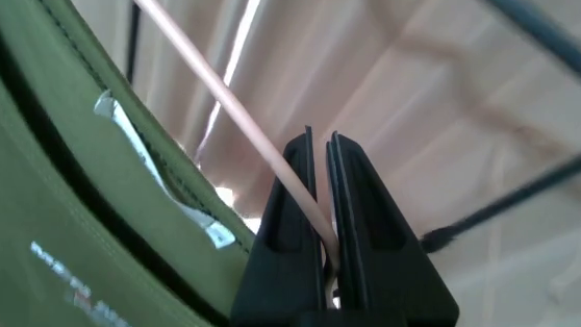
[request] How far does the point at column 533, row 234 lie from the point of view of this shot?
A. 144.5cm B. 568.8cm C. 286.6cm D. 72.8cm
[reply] D
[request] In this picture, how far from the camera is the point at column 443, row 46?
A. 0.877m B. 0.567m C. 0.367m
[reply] B
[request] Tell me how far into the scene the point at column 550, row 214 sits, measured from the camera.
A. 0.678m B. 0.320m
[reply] A
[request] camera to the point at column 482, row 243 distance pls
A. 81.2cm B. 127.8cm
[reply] A
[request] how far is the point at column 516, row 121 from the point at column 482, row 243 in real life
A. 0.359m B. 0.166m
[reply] A
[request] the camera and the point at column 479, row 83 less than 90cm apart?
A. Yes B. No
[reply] A
